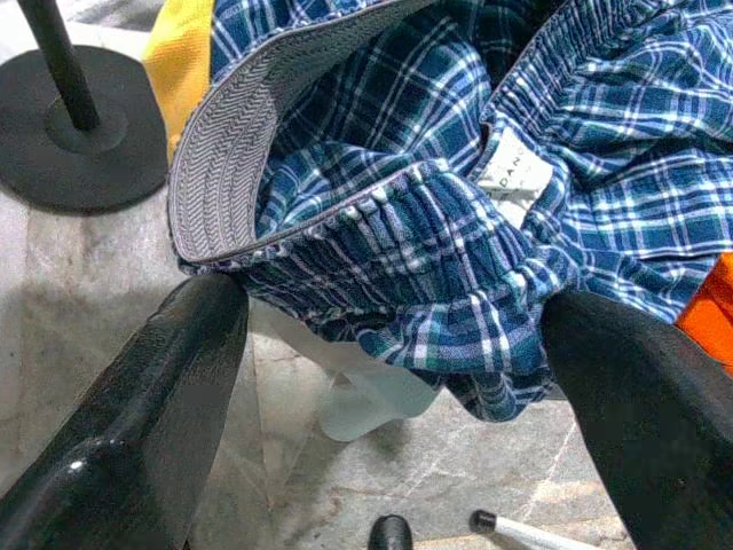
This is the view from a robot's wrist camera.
Need depth of the spot at pixel <113, 296> from the camera. Measure in cm. Round it. Reply in plain English.
By my estimate, the spot at pixel <113, 296> is 70 centimetres from the camera.
Give me the depth of the spot at pixel <503, 197>. Measure in cm. Round it. Reply in plain English.
Relative to the camera, the spot at pixel <503, 197> sits at a depth of 16 centimetres.
In terms of depth, which comes first from the camera: the spot at pixel <691, 169> or the spot at pixel <628, 418>? Reply in plain English.
Of the spot at pixel <691, 169> and the spot at pixel <628, 418>, the one in front from the camera's view is the spot at pixel <628, 418>.
What depth would a depth sensor at the camera report for the spot at pixel <378, 268>? Measure in cm. Round it. Reply in plain English.
The distance from the camera to the spot at pixel <378, 268> is 9 centimetres.
From where this photo was taken, how far away is the plaid hem located at <458, 194>? Measure in cm. Round it. Reply in plain English.
From where the picture was taken, the plaid hem located at <458, 194> is about 9 centimetres away.
Could you estimate how far the spot at pixel <267, 499> is from the camera? Measure in cm. Round it. Reply in plain English.
By my estimate, the spot at pixel <267, 499> is 68 centimetres from the camera.
